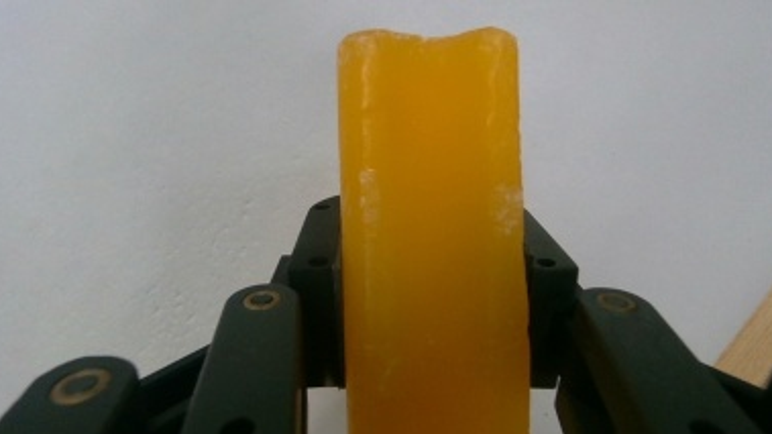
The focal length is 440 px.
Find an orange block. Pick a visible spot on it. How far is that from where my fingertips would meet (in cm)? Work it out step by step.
Where the fingertips would meet: pixel (404, 225), depth ≈ 10.8 cm
Orange block: pixel (432, 267), depth ≈ 7.8 cm
Forward = object depth - fingertip depth = 7.8 - 10.8 = -3.0 cm
Right of the fingertips ≈ 0.4 cm
Down from the fingertips ≈ 0.9 cm
Straight-line distance = √(forward² + right² + down²) = √((-3.0)² + 0.4² + 0.9²) = 3.2 cm
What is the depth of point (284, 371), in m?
0.060
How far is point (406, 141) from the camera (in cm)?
7.8
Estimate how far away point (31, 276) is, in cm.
15.8
